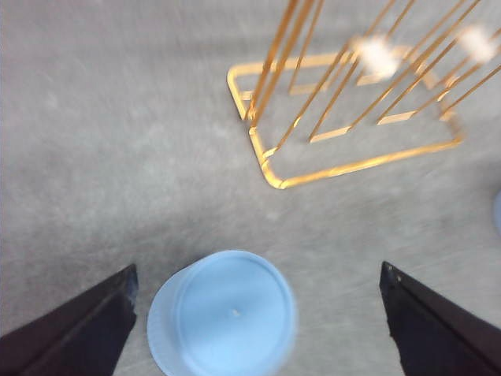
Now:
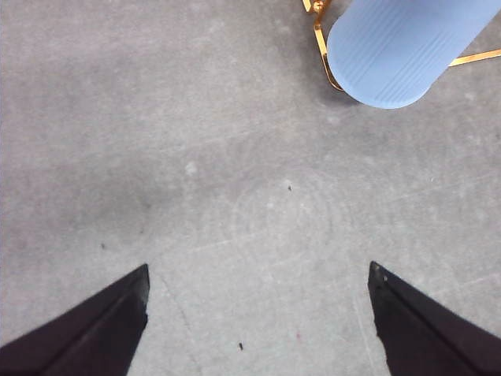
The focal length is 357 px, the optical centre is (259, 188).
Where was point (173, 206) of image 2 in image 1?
hidden
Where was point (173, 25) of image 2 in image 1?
[112, 129]
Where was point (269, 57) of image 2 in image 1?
[207, 158]
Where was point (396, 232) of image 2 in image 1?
[342, 331]
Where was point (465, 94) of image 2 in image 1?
[391, 190]
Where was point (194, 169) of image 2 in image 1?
hidden
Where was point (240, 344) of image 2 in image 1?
out of view
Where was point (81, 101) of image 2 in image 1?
[3, 204]
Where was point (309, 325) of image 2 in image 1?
out of view
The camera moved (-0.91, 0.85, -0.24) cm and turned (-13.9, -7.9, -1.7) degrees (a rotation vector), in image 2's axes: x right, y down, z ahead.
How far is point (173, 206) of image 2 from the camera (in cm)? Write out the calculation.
In image 1: hidden, so can't triangulate
Depth by eye ≈ 27.7 cm
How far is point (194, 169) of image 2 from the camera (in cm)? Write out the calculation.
In image 1: hidden, so can't triangulate
Depth by eye ≈ 28.3 cm
